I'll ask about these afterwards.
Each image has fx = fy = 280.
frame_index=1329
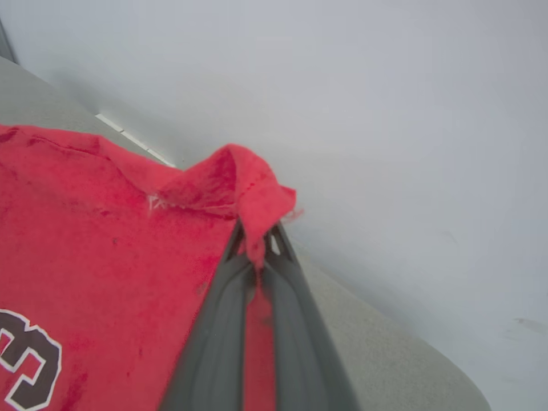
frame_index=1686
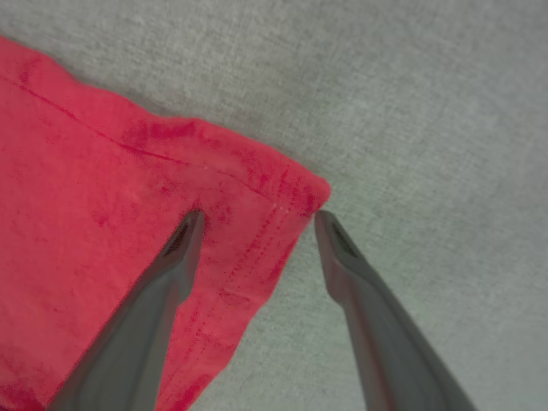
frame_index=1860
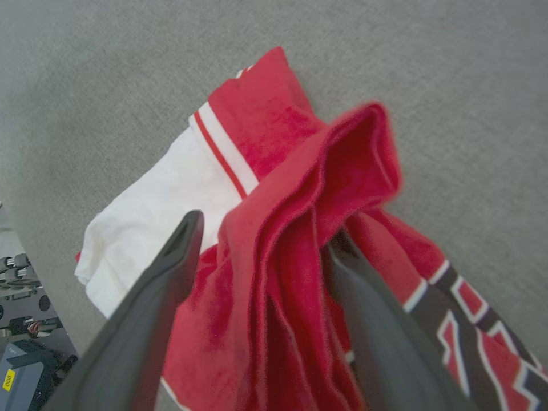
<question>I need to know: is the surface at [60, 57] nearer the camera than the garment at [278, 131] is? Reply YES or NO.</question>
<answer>NO</answer>
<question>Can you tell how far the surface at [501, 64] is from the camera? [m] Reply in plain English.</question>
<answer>0.157 m, roughly.</answer>
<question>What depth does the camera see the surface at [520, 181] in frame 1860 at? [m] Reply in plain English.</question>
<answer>The camera is 0.139 m from the surface at [520, 181] in frame 1860.</answer>
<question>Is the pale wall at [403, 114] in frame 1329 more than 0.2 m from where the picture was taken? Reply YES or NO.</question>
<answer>YES</answer>
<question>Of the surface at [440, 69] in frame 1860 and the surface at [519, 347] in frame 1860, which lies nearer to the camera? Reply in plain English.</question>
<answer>Closer: the surface at [519, 347] in frame 1860</answer>
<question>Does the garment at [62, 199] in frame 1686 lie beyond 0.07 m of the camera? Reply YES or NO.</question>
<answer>YES</answer>
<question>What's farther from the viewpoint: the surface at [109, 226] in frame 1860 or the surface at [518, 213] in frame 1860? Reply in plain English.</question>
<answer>That would be the surface at [109, 226] in frame 1860.</answer>
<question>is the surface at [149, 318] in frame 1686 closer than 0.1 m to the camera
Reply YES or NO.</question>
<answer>YES</answer>
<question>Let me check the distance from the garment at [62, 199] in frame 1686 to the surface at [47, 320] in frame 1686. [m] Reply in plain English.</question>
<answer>They're about 0.059 m apart.</answer>
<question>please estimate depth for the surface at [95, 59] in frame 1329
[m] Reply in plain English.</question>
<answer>Close to 0.568 m.</answer>
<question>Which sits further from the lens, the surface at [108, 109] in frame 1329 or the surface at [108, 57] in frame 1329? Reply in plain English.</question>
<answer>Probably the surface at [108, 109] in frame 1329.</answer>
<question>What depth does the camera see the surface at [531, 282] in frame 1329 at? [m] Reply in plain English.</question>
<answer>0.405 m.</answer>
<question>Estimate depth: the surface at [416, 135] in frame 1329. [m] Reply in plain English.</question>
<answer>Its depth is about 0.367 m.</answer>
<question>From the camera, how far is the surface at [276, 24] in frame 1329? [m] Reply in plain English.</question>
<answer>Its depth is about 0.365 m.</answer>
